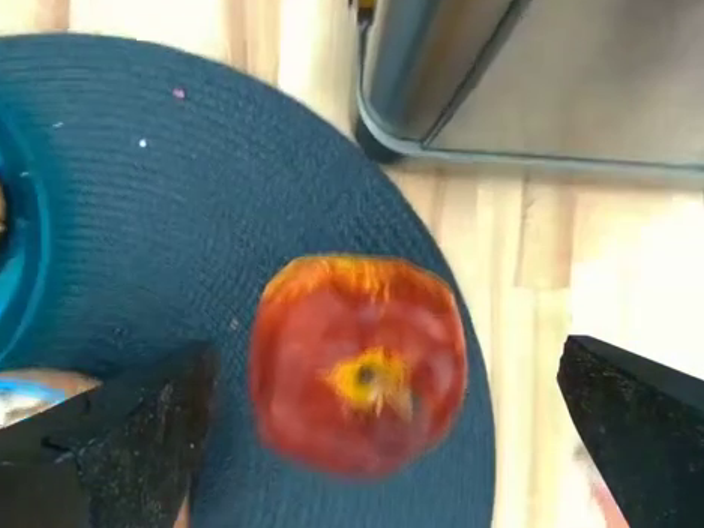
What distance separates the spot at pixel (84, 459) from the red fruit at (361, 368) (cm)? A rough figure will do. 9 cm.
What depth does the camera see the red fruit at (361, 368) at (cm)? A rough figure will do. 14 cm.
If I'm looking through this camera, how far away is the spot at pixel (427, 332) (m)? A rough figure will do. 0.15 m.
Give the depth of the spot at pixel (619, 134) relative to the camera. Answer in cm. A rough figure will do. 18 cm.
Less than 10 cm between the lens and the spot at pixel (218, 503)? No.
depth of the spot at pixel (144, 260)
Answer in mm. 221 mm.
